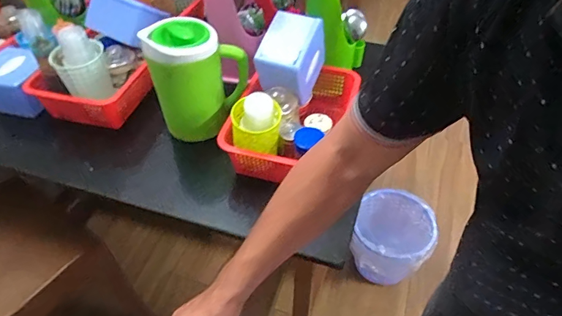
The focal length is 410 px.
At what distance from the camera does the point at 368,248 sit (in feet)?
3.726

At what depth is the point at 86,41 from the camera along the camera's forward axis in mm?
779

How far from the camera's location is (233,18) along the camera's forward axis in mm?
863

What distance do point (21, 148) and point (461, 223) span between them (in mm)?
1354

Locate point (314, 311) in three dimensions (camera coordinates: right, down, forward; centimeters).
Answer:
(9.9, 45.3, 120.8)

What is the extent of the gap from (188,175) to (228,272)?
1.075ft

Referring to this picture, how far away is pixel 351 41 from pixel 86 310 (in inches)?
38.86

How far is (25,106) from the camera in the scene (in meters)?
0.869

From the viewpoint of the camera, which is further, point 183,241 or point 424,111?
point 183,241

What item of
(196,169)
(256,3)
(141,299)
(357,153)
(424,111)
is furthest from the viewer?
(141,299)

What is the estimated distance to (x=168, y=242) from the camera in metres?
1.406

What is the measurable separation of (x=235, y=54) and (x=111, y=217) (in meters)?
0.882

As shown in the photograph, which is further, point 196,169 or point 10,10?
point 10,10

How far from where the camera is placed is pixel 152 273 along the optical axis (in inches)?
52.11

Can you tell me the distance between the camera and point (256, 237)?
0.479m

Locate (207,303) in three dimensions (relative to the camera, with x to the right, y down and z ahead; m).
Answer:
(-0.089, 0.175, 0.492)

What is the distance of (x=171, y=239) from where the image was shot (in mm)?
1416

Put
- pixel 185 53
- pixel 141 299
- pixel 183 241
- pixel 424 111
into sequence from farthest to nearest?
1. pixel 183 241
2. pixel 141 299
3. pixel 185 53
4. pixel 424 111

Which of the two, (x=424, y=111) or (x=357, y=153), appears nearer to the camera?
(x=424, y=111)

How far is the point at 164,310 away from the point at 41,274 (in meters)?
0.434

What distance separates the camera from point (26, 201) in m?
1.194

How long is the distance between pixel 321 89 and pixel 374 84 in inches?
19.63

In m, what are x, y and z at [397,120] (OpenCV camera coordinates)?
(0.106, -0.034, 0.372)
